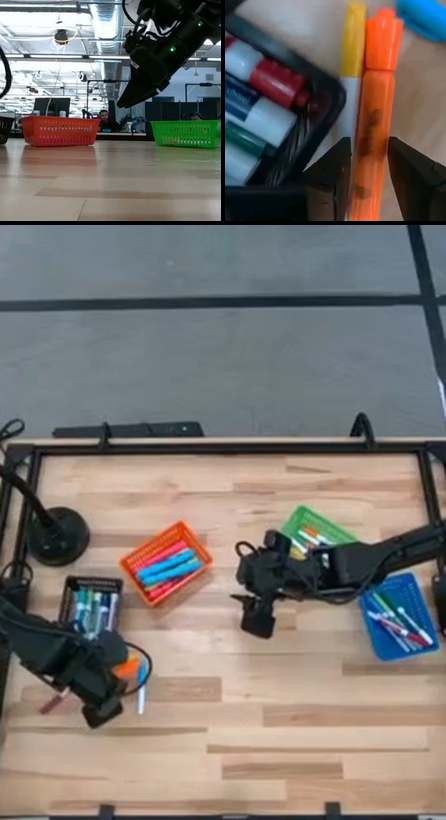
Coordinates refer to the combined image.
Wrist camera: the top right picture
Prompt: alignment move for the yellow-capped white marker seen at x=352, y=67?
Response: 10 mm left and 42 mm up

Prompt: How far would my fingertips travel in a straight line to get to the orange marker seen at x=373, y=116?
Response: about 20 mm

